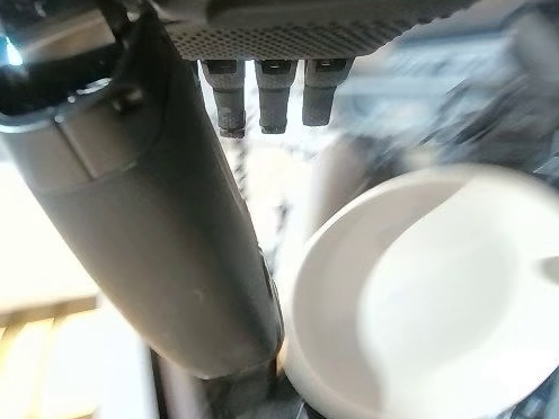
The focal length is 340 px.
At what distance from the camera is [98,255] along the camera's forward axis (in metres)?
0.062

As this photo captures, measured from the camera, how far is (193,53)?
0.239 feet

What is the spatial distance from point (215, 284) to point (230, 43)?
5.1cm

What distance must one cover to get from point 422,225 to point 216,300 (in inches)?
8.84

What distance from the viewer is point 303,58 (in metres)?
0.082

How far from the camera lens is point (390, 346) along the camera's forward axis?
0.277 metres

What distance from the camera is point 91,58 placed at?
48 millimetres

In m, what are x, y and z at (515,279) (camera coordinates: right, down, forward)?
(0.167, 0.050, 0.262)

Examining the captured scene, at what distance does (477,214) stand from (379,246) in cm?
7.0

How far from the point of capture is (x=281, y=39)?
69 mm

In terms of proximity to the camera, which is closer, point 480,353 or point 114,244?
point 114,244

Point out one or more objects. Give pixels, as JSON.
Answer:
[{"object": "plate", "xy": [441, 301]}]

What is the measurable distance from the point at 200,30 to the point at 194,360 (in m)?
0.078

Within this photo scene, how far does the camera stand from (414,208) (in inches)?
10.23

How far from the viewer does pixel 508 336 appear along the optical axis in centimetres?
26.3

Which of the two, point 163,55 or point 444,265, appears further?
point 444,265

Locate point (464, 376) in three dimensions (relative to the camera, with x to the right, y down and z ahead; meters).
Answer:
(0.134, 0.122, 0.267)
